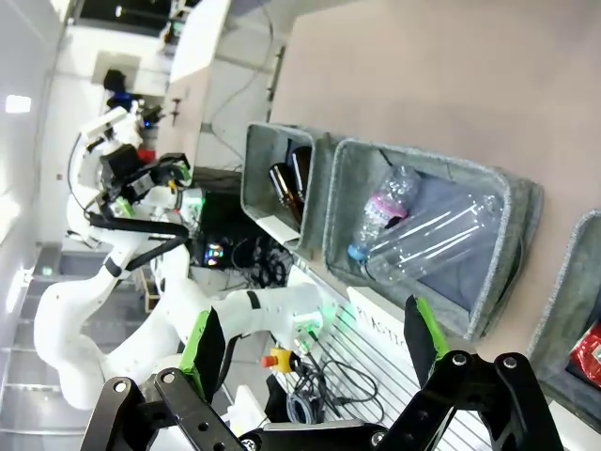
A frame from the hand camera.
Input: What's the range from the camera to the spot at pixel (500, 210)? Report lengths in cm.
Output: Depth: 36 centimeters.
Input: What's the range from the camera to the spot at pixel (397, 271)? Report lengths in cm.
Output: Depth: 49 centimeters.
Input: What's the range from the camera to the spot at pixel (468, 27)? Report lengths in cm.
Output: Depth: 39 centimeters.
